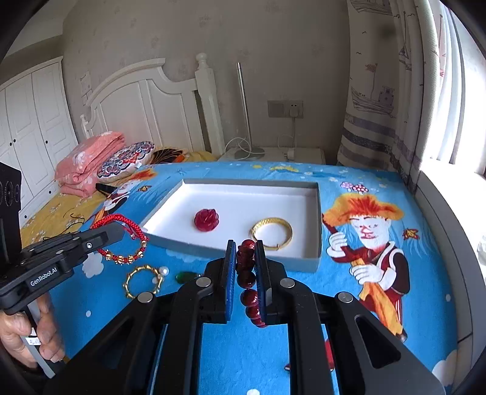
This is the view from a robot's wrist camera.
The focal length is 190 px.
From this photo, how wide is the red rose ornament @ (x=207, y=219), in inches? roughly 1.8 inches
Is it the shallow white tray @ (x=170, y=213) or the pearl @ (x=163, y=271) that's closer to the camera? the pearl
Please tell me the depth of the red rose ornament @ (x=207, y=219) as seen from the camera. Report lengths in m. roughly 0.305 meters
